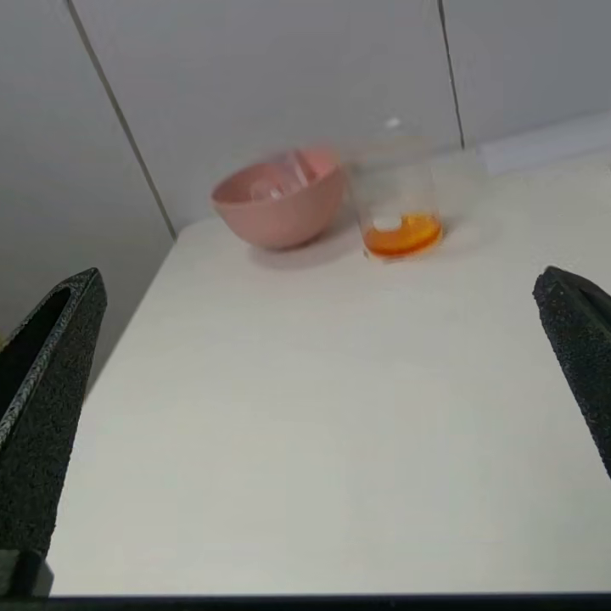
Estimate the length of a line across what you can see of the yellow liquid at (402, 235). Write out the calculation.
Actual size: about 6.9 cm
Edge pixels: (367, 248), (440, 223)
Size in pixels = sqrt((440 - 367)^2 + (248 - 223)^2) = 77 px
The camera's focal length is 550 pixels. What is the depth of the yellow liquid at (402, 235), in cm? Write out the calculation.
Depth = focal length * actual size / size in pixels = 550 * 6.9 / 77 = 49.3 cm
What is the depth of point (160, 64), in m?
0.66
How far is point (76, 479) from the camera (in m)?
0.39
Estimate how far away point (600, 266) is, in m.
0.39
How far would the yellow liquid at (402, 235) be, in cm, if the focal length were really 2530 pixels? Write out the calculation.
Depth = focal length * actual size / size in pixels = 2530 * 6.9 / 77 = 226.7 cm
